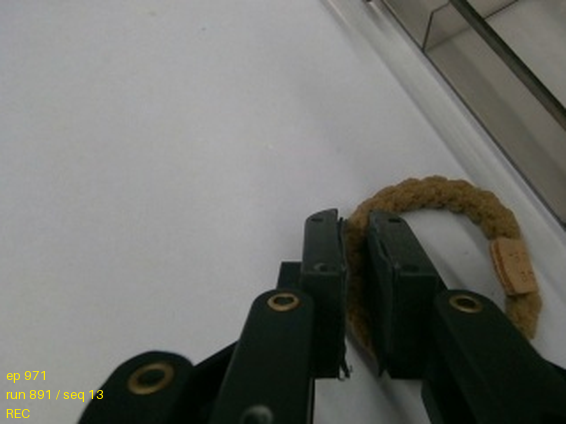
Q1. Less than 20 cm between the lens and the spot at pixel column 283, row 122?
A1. yes

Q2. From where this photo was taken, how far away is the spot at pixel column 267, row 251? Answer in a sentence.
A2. The spot at pixel column 267, row 251 has a depth from the camera of 11.5 cm.

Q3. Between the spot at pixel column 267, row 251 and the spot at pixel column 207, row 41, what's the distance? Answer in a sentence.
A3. As the crow flies, the spot at pixel column 267, row 251 to the spot at pixel column 207, row 41 is 8.3 cm.

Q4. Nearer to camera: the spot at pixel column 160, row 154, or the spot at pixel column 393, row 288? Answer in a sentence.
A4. When the spot at pixel column 160, row 154 and the spot at pixel column 393, row 288 are compared by distance to the camera, the closer is the spot at pixel column 393, row 288.

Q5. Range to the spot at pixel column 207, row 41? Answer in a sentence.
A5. From the viewpoint of this photo, the spot at pixel column 207, row 41 is 14.3 cm away.

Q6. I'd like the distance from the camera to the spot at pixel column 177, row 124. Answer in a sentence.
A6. From where the picture was taken, the spot at pixel column 177, row 124 is about 13.4 cm away.

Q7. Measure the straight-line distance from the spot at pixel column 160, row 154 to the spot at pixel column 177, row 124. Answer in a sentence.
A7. From the spot at pixel column 160, row 154 to the spot at pixel column 177, row 124 it is 1.2 cm.

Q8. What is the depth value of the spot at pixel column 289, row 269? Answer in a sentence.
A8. The camera is separated from the spot at pixel column 289, row 269 by 8.4 cm.

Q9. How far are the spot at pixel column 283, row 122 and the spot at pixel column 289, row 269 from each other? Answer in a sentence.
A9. As the crow flies, the spot at pixel column 283, row 122 to the spot at pixel column 289, row 269 is 6.1 cm.

